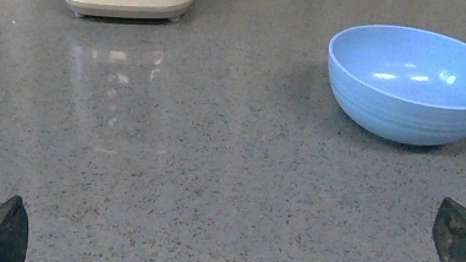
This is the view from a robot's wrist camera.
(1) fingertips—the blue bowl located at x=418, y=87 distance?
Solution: approx 377 millimeters
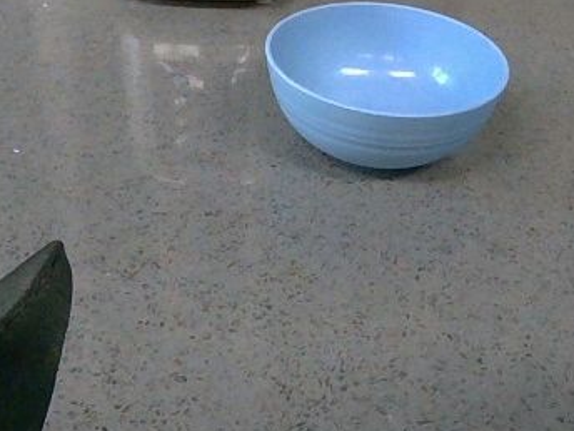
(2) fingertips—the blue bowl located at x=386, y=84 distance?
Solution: approx 346 millimeters
